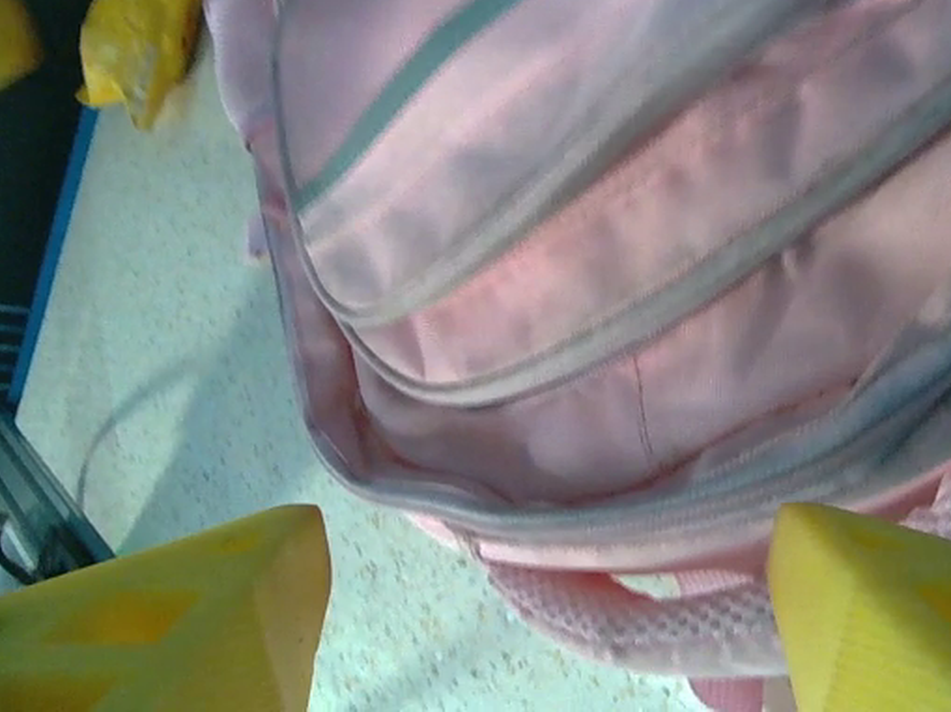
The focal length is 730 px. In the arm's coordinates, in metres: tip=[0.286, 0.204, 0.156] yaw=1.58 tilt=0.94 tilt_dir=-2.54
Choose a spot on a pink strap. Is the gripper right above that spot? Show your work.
Pink strap: at (718, 632)
Spot straight below the gripper: (752, 516)
Gap right in the picture ≈ -0.014 m
Gap up in the picture ≈ -0.024 m
Picture right, in the arm's axes = (cos(yaw), sin(yaw)) = (cos(1.58), sin(1.58)) = (-0.009, 1.000)
Picture up, in the arm's axes = (-sin(yaw), cos(yaw)) = (-1.000, -0.009)
Move = gap right × picture right + gap up × picture up = -0.014 × (-0.009, 1.000) + (-0.024) × (-1.000, -0.009) = (0.024, -0.014) m
Target = tip + move = (0.286, 0.204) + (0.024, -0.014) = (0.310, 0.190) m
Length of the move = √(0.024² + (-0.014)²) = 0.028 m
Lined up (within 0.02 m)? 0.028 ≥ 0.02, so no
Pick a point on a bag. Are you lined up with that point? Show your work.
Bag: at (690, 206)
Spot straight below the gripper: (752, 516)
Gap right in the picture ≈ -0.005 m
Gap up in the picture ≈ 0.064 m
Picture right, in the arm's axes = (cos(yaw), sin(yaw)) = (cos(1.58), sin(1.58)) = (-0.009, 1.000)
Picture up, in the arm's axes = (-sin(yaw), cos(yaw)) = (-1.000, -0.009)
Move = gap right × picture right + gap up × picture up = -0.005 × (-0.009, 1.000) + 0.064 × (-1.000, -0.009) = (-0.064, -0.006) m
Target = tip + move = (0.286, 0.204) + (-0.064, -0.006) = (0.222, 0.198) m
Length of the move = √((-0.064)² + (-0.006)²) = 0.064 m
Lined up (within 0.02 m)? 0.064 ≥ 0.02, so no
